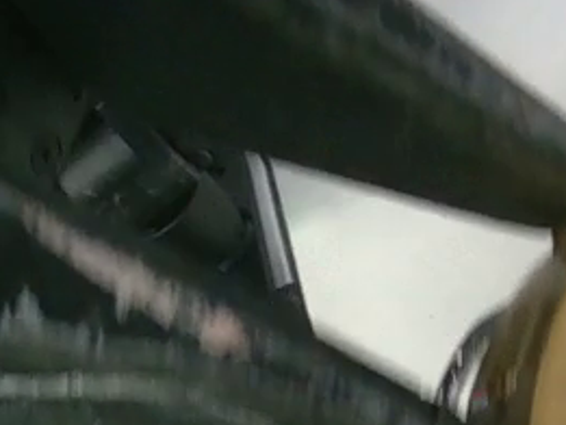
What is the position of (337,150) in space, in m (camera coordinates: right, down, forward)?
(0.007, -0.007, 0.114)

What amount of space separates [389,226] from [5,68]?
1.397 ft

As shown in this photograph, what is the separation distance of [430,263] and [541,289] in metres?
0.415

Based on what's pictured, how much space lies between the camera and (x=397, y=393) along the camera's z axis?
90mm

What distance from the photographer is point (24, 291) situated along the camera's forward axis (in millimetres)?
78

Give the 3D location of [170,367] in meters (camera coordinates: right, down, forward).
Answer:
(-0.010, 0.014, 0.083)

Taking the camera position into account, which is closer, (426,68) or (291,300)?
(426,68)

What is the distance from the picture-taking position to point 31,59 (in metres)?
0.128

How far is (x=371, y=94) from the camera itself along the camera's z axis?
9.8cm

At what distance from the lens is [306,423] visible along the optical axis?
8.9 cm

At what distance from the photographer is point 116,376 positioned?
85 millimetres

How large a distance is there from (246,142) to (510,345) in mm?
45

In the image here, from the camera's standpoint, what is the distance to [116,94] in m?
0.132

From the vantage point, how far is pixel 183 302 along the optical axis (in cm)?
8.3

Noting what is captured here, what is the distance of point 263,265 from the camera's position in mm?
557

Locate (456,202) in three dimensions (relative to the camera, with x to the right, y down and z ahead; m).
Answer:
(0.021, -0.001, 0.112)

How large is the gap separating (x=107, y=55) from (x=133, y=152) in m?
0.358

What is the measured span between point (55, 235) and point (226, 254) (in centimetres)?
46.9

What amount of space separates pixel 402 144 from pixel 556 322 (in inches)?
1.05
